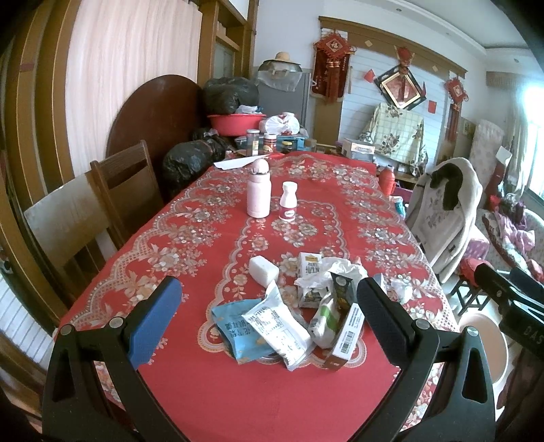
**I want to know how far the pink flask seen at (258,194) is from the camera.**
about 57 cm

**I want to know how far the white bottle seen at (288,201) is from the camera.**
about 57 cm

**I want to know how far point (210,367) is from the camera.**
about 25 cm

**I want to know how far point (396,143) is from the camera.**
about 242 cm

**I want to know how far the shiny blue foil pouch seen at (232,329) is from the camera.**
about 28 cm

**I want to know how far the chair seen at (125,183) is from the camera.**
about 80 cm

